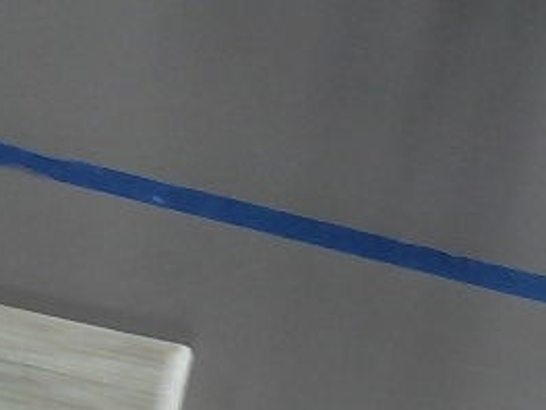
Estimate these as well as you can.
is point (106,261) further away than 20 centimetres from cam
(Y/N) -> Y
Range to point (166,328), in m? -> Approximately 0.386 metres
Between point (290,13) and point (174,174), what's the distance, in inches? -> Approximately 3.1 inches
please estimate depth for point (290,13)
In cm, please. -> Approximately 38.6 centimetres
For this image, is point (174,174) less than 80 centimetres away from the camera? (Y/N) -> Y
